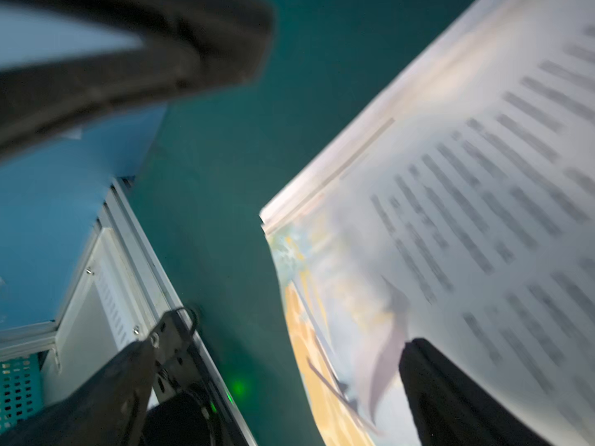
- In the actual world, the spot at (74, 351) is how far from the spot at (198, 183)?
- About 34.8 cm.
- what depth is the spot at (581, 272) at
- It's about 13.3 cm away.
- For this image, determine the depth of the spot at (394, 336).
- Around 17.4 cm.
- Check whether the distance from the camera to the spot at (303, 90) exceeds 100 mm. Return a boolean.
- true
